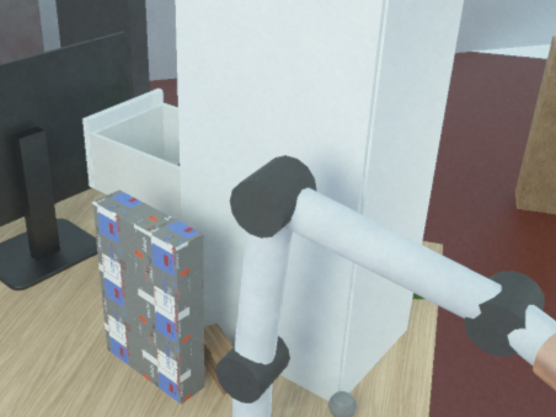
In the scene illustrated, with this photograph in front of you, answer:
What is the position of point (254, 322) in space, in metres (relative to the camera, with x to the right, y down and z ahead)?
(-0.030, 0.142, 0.893)

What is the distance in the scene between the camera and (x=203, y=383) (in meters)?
1.150

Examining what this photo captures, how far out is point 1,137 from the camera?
1279 mm

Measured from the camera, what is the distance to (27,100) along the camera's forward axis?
1293 millimetres

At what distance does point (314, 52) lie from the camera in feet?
2.958

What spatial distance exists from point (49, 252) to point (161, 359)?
45.2 cm

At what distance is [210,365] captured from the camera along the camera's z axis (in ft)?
3.835

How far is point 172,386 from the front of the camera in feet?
3.668

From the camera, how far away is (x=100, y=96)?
4.663 feet

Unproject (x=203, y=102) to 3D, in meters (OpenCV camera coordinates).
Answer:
(-0.109, -0.155, 1.048)

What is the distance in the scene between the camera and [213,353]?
1157 millimetres

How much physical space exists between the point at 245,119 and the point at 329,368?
0.404 metres

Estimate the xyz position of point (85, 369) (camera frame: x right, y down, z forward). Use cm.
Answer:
(-31.9, 26.7, 117.6)

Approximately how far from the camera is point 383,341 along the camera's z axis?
122.0 cm
